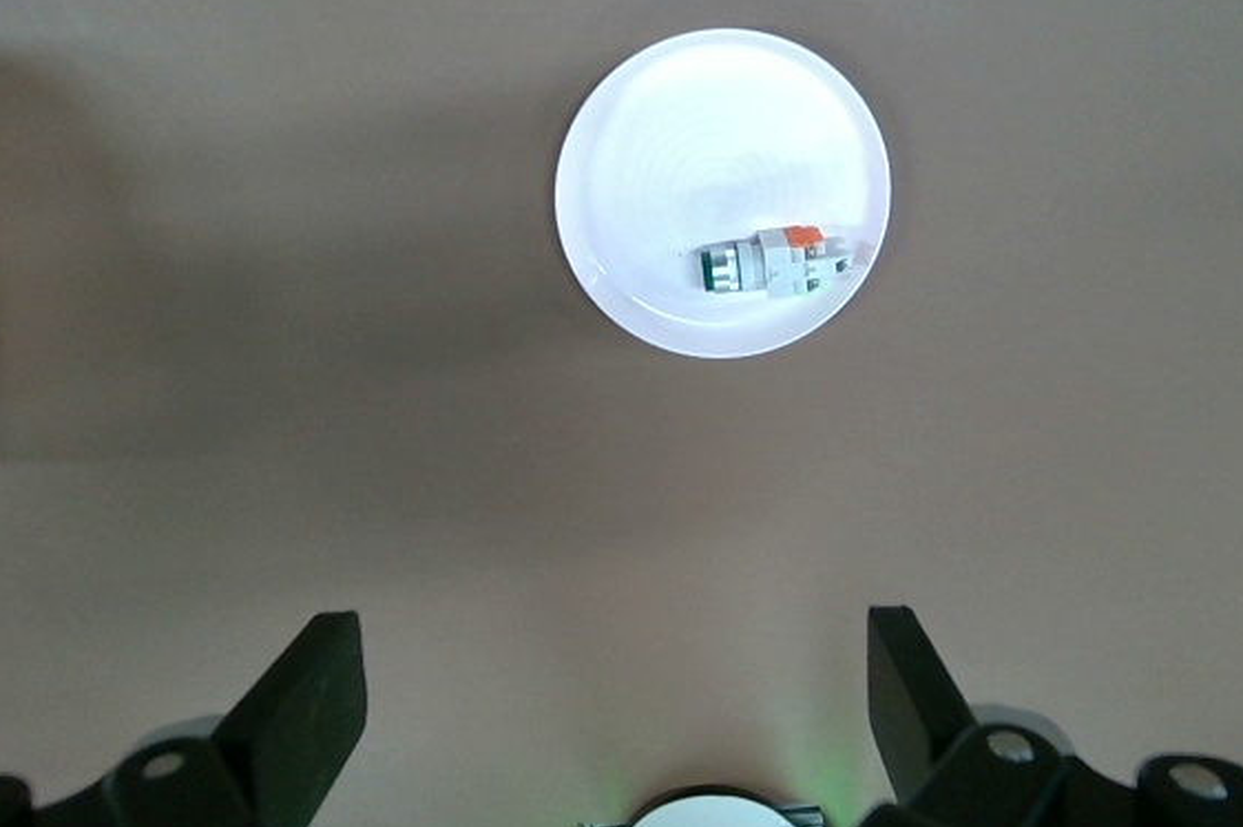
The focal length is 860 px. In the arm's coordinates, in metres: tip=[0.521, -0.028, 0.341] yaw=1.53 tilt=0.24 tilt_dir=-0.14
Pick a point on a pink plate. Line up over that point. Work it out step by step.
Pink plate: pixel (669, 144)
Where the gripper would land: (661, 208)
Error right in the image ≈ 0.005 m
Error up in the image ≈ 0.036 m
Image right, in the arm's axes = (cos(yaw), sin(yaw)) = (cos(1.53), sin(1.53)) = (0.041, 0.999)
Image up, in the arm's axes = (-sin(yaw), cos(yaw)) = (-0.999, 0.041)
Move = error right × image right + error up × image up = 0.005 × (0.041, 0.999) + 0.036 × (-0.999, 0.041) = (-0.036, 0.006) m
Target = tip + move = (0.521, -0.028) + (-0.036, 0.006) = (0.485, -0.022) m
Distance to move = √((-0.036)² + 0.006²) = 0.036 m
Lined up before the move (within 0.02 m)? 0.036 ≥ 0.02, so no
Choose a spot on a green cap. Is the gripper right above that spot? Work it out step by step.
Green cap: pixel (779, 262)
Where the gripper would land: (661, 208)
Error right in the image ≈ 0.064 m
Error up in the image ≈ -0.022 m
Image right, in the arm's axes = (cos(yaw), sin(yaw)) = (cos(1.53), sin(1.53)) = (0.041, 0.999)
Image up, in the arm's axes = (-sin(yaw), cos(yaw)) = (-0.999, 0.041)
Move = error right × image right + error up × image up = 0.064 × (0.041, 0.999) + (-0.022) × (-0.999, 0.041) = (0.025, 0.063) m
Target = tip + move = (0.521, -0.028) + (0.025, 0.063) = (0.546, 0.035) m
Distance to move = √(0.025² + 0.063²) = 0.068 m
Lined up (within 0.02 m)? 0.068 ≥ 0.02, so no
